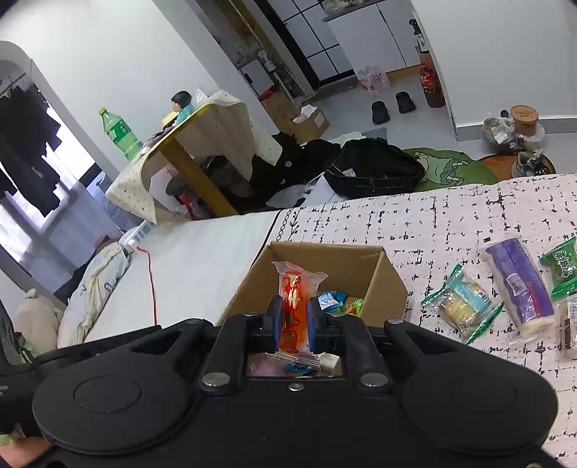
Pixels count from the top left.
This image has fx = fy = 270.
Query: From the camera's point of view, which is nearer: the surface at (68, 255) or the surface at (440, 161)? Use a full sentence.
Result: Looking at the surface at (68, 255) and the surface at (440, 161), the camera sits closer to the surface at (440, 161).
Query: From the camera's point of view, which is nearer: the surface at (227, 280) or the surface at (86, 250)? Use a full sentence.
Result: Looking at the surface at (227, 280) and the surface at (86, 250), the camera sits closer to the surface at (227, 280).
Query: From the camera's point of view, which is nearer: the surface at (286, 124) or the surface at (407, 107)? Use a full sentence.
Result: Looking at the surface at (286, 124) and the surface at (407, 107), the camera sits closer to the surface at (407, 107).
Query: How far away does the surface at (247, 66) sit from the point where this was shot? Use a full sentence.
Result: The distance from the camera to the surface at (247, 66) is 2.30 m.
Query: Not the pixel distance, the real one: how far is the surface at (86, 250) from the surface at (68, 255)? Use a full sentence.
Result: The surface at (68, 255) lies at a distance from the surface at (86, 250) of about 0.21 m.
